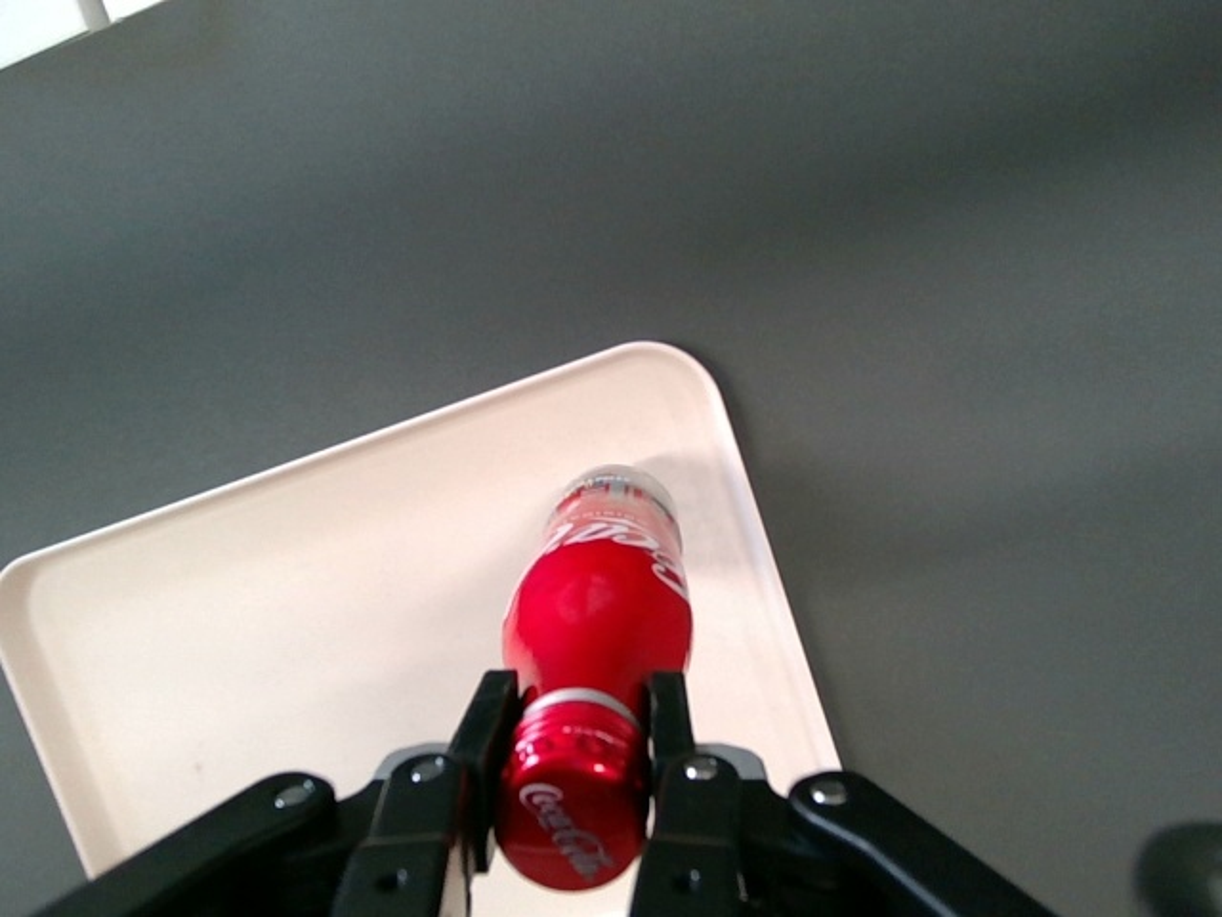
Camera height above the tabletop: 318mm
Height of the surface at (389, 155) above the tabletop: 0mm
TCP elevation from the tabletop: 171mm
